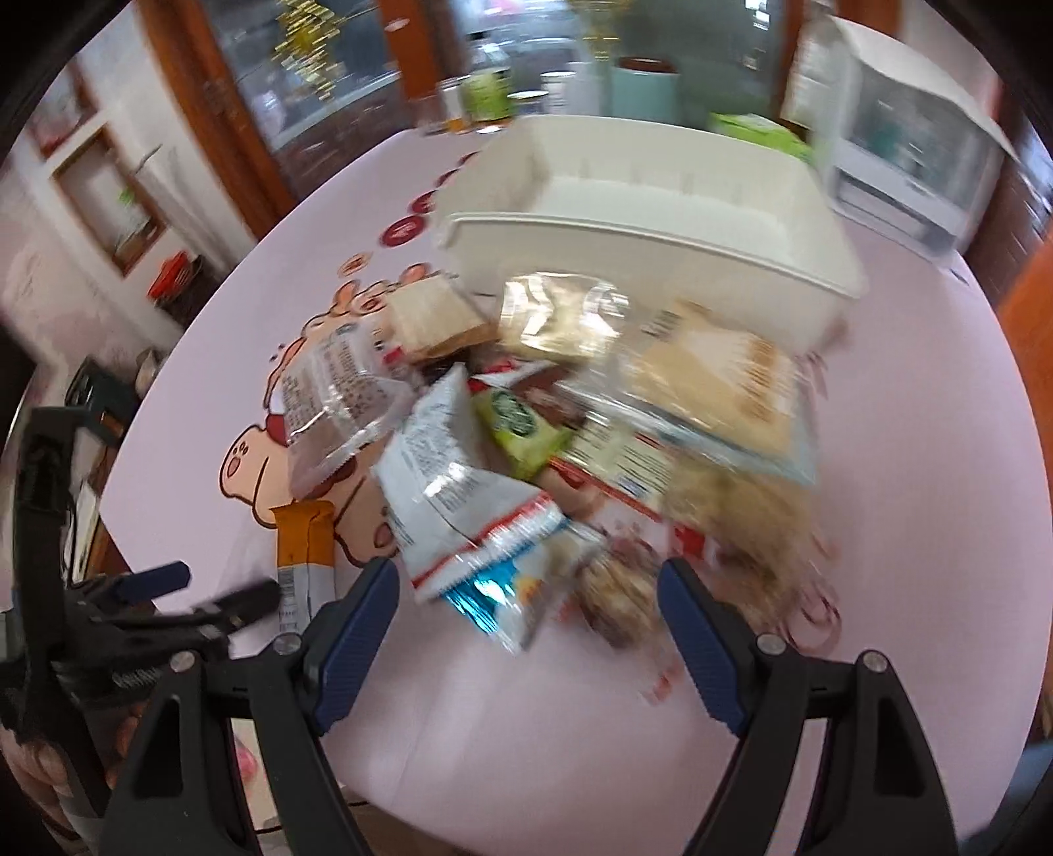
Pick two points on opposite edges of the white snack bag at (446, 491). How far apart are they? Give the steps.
True size: about 8.5 cm
Edge pixels: (402, 426), (493, 561)
Apparent size = sqrt((493 - 402)^2 + (561 - 426)^2) = 163 px
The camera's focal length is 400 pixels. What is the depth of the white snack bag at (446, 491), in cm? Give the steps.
Distance = focal length * true size / apparent size = 400 * 8.5 / 163 = 20.9 cm
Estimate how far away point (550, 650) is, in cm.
19.9
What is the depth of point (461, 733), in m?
0.183
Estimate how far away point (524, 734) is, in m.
0.180
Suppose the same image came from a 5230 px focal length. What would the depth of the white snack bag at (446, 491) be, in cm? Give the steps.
Distance = focal length * true size / apparent size = 5230 * 8.5 / 163 = 272.7 cm
